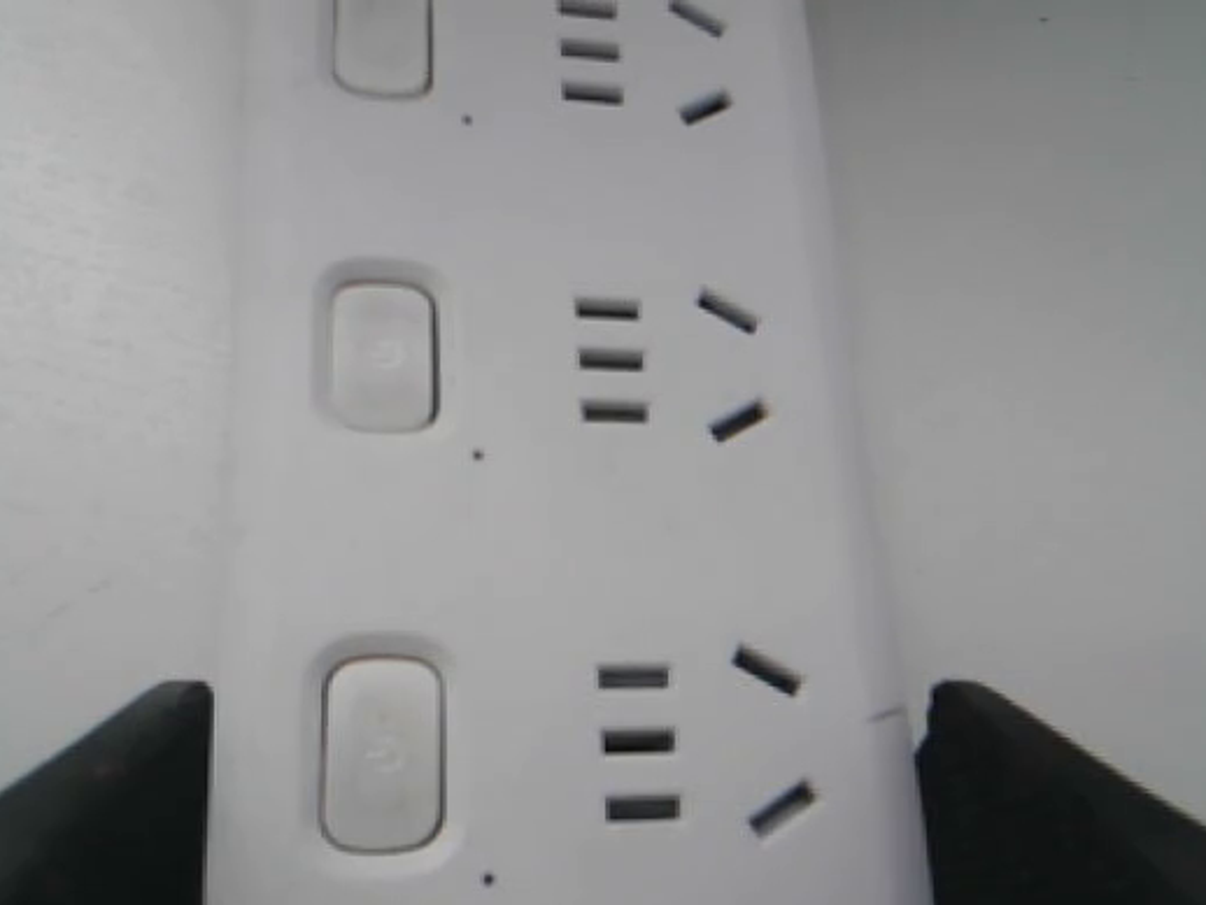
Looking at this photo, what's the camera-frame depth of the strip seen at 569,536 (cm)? The camera is separated from the strip seen at 569,536 by 11.7 cm.
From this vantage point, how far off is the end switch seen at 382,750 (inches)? The range from the camera to the end switch seen at 382,750 is 4.2 in.
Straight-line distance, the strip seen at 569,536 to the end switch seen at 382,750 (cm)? The distance of the strip seen at 569,536 from the end switch seen at 382,750 is about 2.8 cm.
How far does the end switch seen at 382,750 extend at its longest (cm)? The maximum extent of the end switch seen at 382,750 is roughly 1.8 cm.
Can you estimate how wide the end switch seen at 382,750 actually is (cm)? Edge to edge, the end switch seen at 382,750 spans 1.1 cm.
